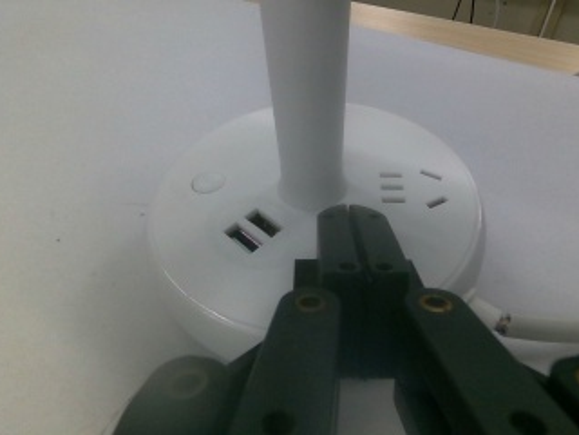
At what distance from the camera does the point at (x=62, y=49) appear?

Roughly 30.7 centimetres.

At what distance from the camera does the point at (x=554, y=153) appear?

Roughly 18.6 centimetres.

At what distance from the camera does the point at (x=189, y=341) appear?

Roughly 13.4 centimetres.

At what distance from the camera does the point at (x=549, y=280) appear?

Roughly 13.9 centimetres.

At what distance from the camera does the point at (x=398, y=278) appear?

Roughly 7.6 centimetres.

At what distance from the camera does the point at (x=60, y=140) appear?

Roughly 22.2 centimetres.

